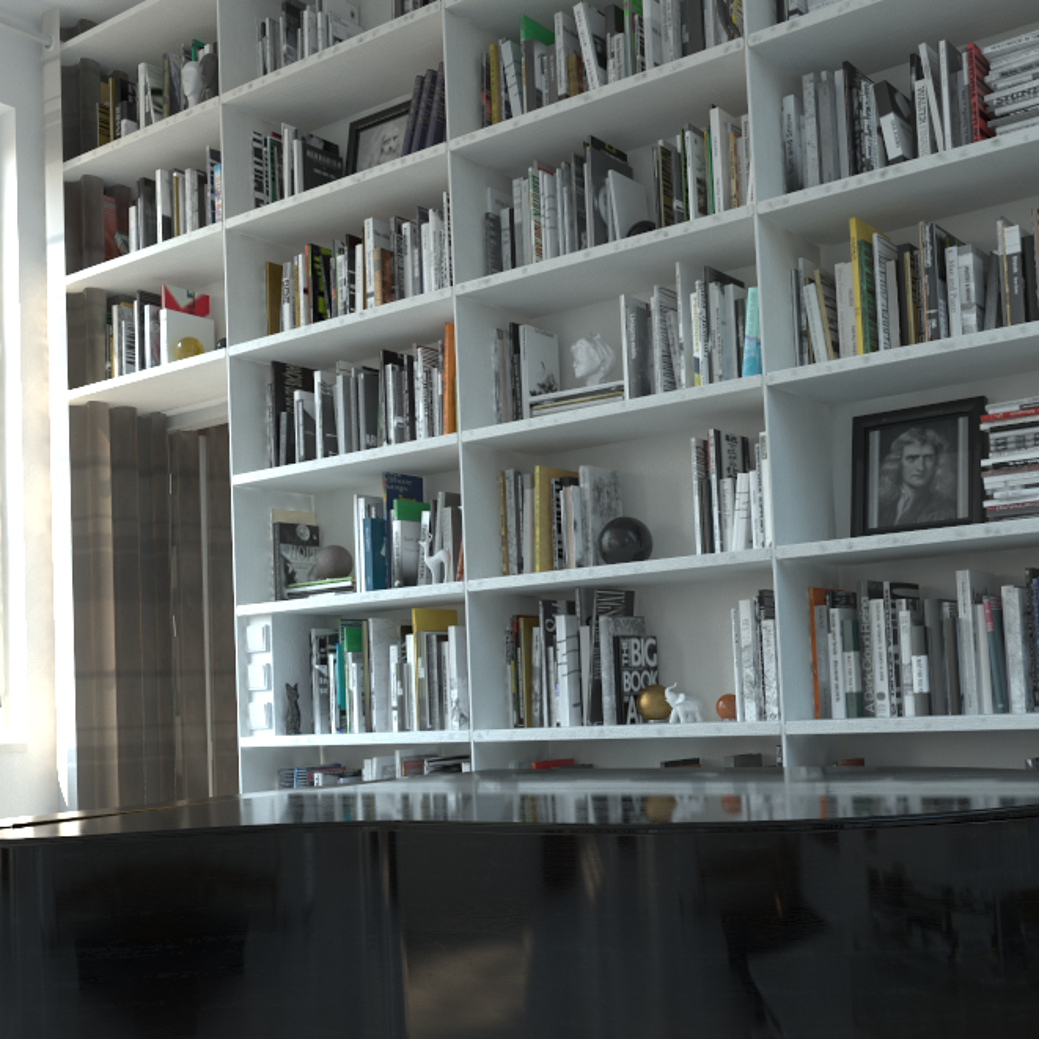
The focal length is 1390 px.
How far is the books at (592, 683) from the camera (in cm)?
339.8
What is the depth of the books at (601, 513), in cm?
344.2
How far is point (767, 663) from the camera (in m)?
3.139
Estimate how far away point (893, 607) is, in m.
2.950
